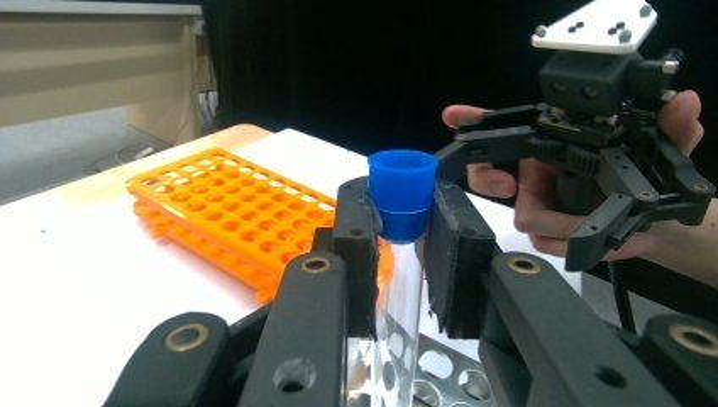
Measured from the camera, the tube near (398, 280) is 4.0 inches away.
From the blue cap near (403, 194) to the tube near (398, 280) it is 0.9 inches.
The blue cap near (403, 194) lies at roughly 3.8 inches from the camera.
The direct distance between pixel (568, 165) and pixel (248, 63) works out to 55.5 inches.
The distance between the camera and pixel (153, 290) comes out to 12.5 inches.
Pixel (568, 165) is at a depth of 8.8 inches.
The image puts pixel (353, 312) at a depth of 3.3 inches.
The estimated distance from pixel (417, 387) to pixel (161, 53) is 71.0 inches.
